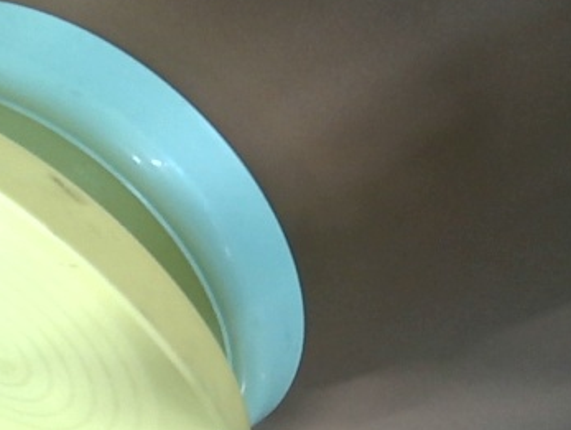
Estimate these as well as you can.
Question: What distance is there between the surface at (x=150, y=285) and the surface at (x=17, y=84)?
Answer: 7.5cm

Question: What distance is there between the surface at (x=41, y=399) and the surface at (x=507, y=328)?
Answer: 13.2cm

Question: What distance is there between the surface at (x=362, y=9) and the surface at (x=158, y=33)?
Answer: 5.3cm

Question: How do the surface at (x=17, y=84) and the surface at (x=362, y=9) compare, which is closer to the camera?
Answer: the surface at (x=362, y=9)

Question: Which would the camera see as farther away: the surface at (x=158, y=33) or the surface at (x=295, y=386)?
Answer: the surface at (x=295, y=386)

